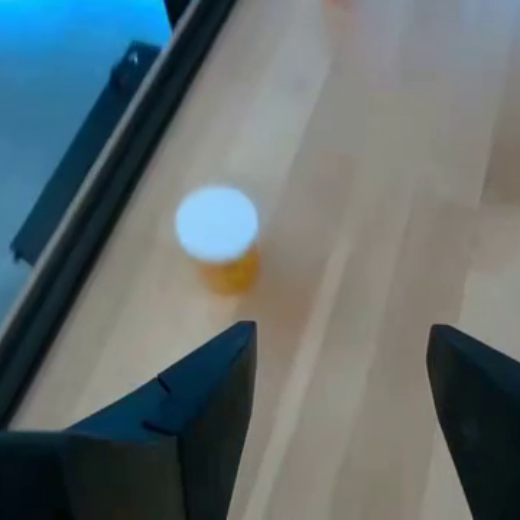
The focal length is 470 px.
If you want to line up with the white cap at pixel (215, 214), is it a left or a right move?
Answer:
It's left for the white cap at pixel (215, 214).
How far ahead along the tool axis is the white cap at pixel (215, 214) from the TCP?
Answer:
The white cap at pixel (215, 214): 15.1 centimeters.
